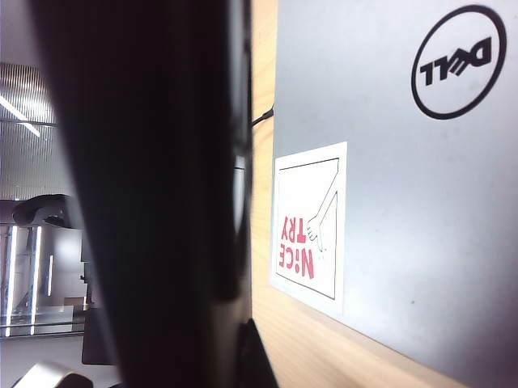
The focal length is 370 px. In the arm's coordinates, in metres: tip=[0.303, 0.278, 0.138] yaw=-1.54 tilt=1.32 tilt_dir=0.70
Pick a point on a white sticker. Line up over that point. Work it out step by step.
White sticker: pixel (308, 226)
Going straight down, the gripper lands at: (465, 335)
Offset right in the image ≈ -0.097 m
Offset up in the image ≈ 0.056 m
Image right, in the arm's axes = (cos(yaw), sin(yaw)) = (cos(-1.54), sin(-1.54)) = (0.031, -1.000)
Image up, in the arm's axes = (-sin(yaw), cos(yaw)) = (1.000, 0.031)
Move = offset right · image right + offset up · image up = -0.097 · (0.031, -1.000) + 0.056 · (1.000, 0.031) = (0.053, 0.099) m
Target = tip + move = (0.303, 0.278) + (0.053, 0.099) = (0.356, 0.377) m
Length of the move = √(0.053² + 0.099²) = 0.112 m
Lined up before the move (within 0.02 m)? 0.112 ≥ 0.02, so no
